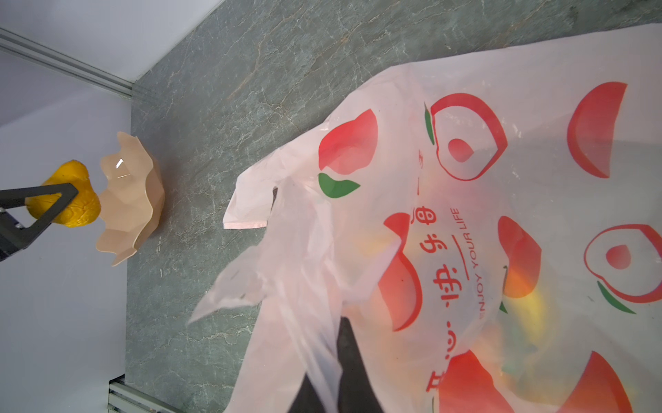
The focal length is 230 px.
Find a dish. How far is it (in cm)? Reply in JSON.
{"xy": [129, 200], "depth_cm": 52.9}
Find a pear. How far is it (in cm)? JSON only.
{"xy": [72, 210], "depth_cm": 30.2}
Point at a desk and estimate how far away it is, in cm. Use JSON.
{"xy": [214, 106], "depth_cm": 42.5}
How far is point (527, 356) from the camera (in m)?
0.169
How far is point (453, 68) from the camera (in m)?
0.223
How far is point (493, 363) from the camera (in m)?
0.174
